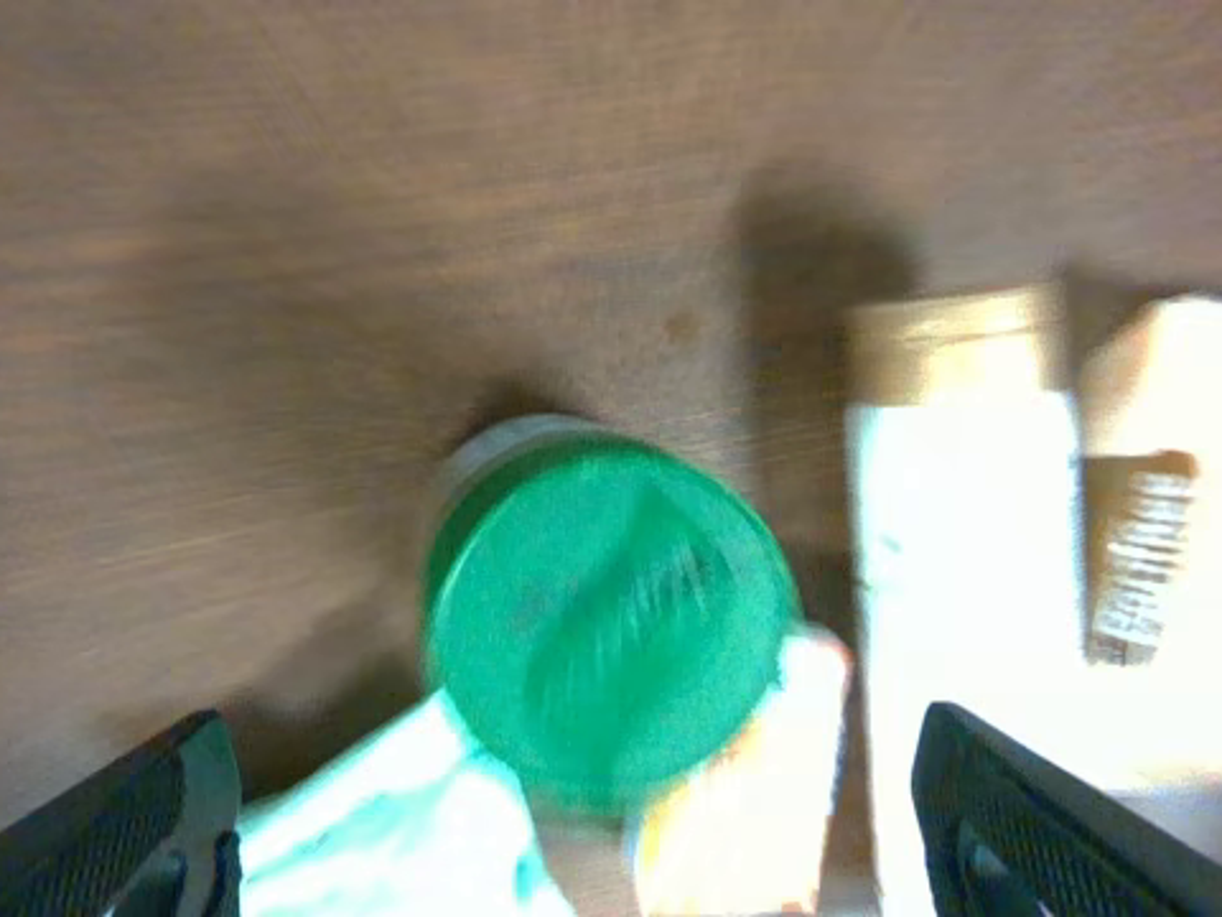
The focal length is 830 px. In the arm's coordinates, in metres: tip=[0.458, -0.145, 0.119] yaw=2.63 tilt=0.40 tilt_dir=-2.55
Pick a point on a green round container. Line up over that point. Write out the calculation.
Green round container: at (609, 582)
Spot straight below the gripper: (522, 633)
Gap right in the image ≈ 0.015 m
Gap up in the image ≈ 0.008 m
Image right, in the arm's axes = (cos(yaw), sin(yaw)) = (cos(2.63), sin(2.63)) = (-0.872, 0.490)
Image up, in the arm's axes = (-sin(yaw), cos(yaw)) = (-0.490, -0.872)
Move = gap right × image right + gap up × image up = 0.015 × (-0.872, 0.490) + 0.008 × (-0.490, -0.872) = (-0.017, 0.000) m
New position = tip + move = (0.458, -0.145) + (-0.017, 0.000) = (0.441, -0.145) m
Distance to move = √((-0.017)² + 0.000²) = 0.017 m
Lined up before moving (within 0.02 m)? 0.017 < 0.02, so yes
